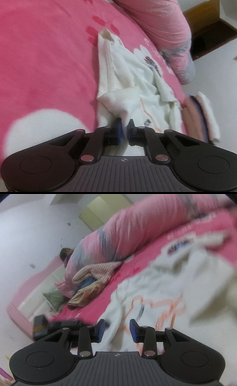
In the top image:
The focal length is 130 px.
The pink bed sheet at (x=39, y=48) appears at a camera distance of 135 millimetres.
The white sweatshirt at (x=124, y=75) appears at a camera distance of 213 millimetres.
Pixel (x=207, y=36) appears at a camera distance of 1833 millimetres.
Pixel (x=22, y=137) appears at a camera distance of 86 millimetres.
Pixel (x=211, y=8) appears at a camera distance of 1430 millimetres.
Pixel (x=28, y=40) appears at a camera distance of 121 millimetres.
